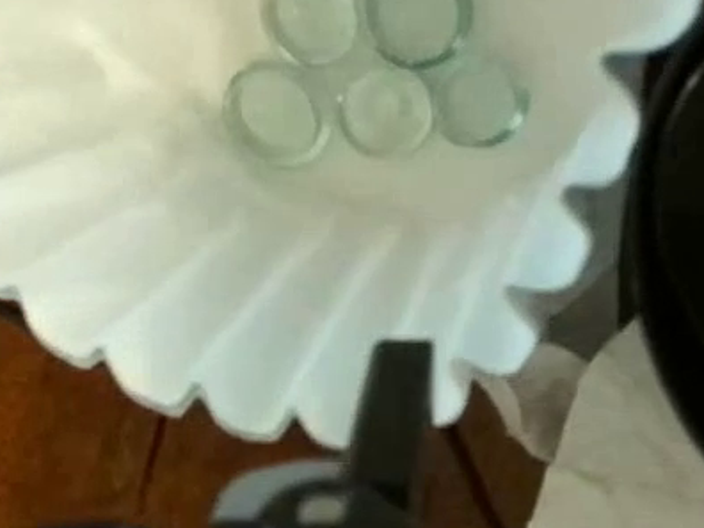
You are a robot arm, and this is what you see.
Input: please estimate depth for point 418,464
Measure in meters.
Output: roughly 0.131 meters
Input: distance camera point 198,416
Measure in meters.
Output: roughly 0.281 meters
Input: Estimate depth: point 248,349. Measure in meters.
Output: roughly 0.212 meters
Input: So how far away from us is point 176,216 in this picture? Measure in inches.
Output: roughly 9.3 inches
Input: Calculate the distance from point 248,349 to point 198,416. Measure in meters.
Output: roughly 0.073 meters
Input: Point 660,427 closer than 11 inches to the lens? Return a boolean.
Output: true
